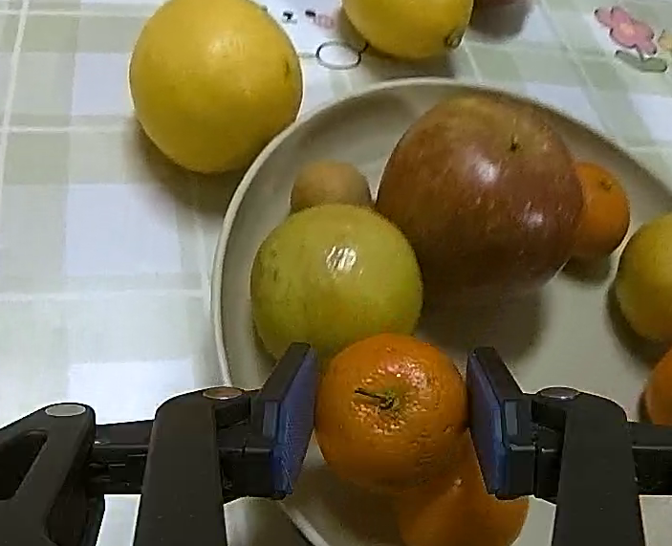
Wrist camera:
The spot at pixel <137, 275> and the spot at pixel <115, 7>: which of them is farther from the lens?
spot at pixel <115, 7>
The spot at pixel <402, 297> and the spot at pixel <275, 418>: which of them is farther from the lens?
spot at pixel <402, 297>
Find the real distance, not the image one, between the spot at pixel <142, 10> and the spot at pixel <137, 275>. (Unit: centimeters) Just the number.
12.1
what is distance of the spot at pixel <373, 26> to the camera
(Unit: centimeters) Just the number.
26.4
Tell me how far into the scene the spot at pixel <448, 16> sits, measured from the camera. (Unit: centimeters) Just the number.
25.9
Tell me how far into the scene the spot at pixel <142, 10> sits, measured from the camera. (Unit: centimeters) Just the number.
26.3
